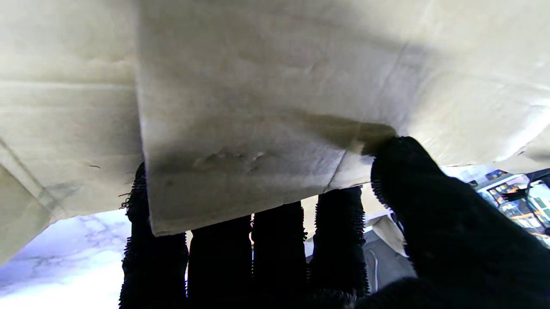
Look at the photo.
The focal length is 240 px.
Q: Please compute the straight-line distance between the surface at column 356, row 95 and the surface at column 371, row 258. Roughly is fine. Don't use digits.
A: One hundred thirteen centimetres.
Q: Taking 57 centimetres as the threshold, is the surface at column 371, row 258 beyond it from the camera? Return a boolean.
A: True
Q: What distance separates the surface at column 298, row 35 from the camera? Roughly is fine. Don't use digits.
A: Six centimetres.
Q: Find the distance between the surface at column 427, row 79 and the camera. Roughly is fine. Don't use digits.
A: Eight centimetres.
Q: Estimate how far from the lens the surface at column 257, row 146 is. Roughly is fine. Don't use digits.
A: Seven centimetres.
